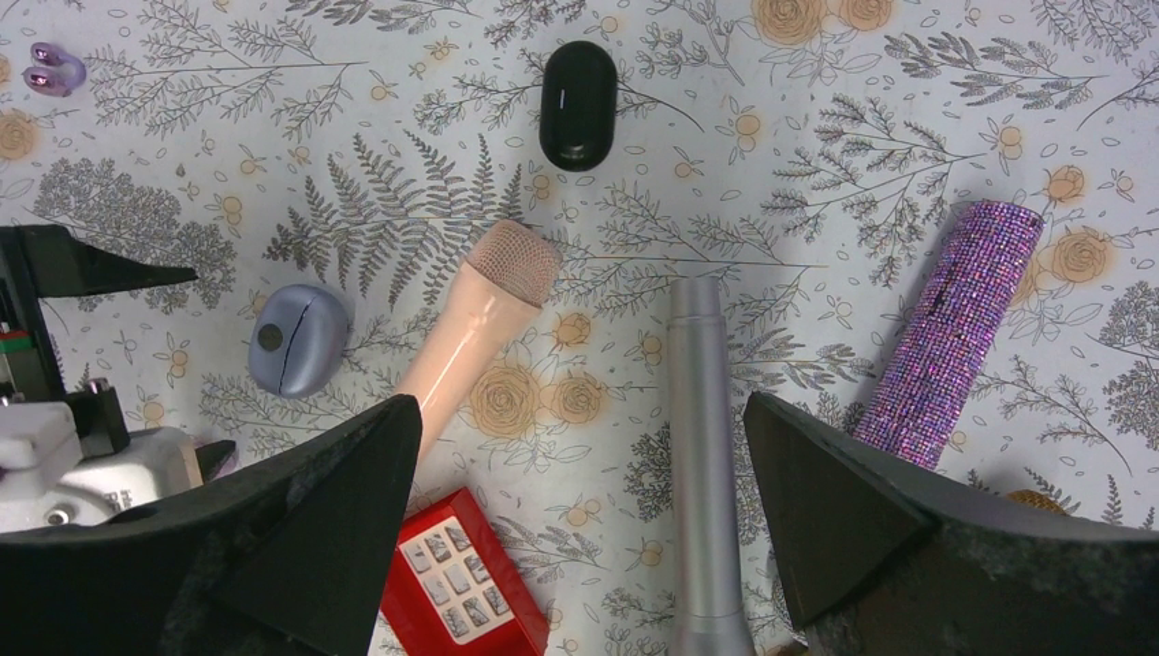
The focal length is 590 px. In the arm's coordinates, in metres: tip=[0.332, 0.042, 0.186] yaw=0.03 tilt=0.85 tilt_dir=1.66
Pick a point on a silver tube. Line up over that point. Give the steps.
Silver tube: at (700, 451)
Going straight down, the gripper lands at: (607, 359)
Gap right in the picture: about 0.048 m
Gap up in the picture: about -0.044 m
Picture right, in the arm's axes = (cos(yaw), sin(yaw)) = (cos(0.03), sin(0.03)) = (1.000, 0.030)
Picture up, in the arm's axes = (-sin(yaw), cos(yaw)) = (-0.030, 1.000)
Move = gap right * picture right + gap up * picture up = 0.048 * (1.000, 0.030) + (-0.044) * (-0.030, 1.000) = (0.049, -0.043) m
Target = tip + move = (0.332, 0.042) + (0.049, -0.043) = (0.381, -0.001) m
Length of the move = sqrt(0.049^2 + (-0.043)^2) = 0.065 m
Lined up before the move (within 0.02 m)? 0.065 >= 0.02, so no
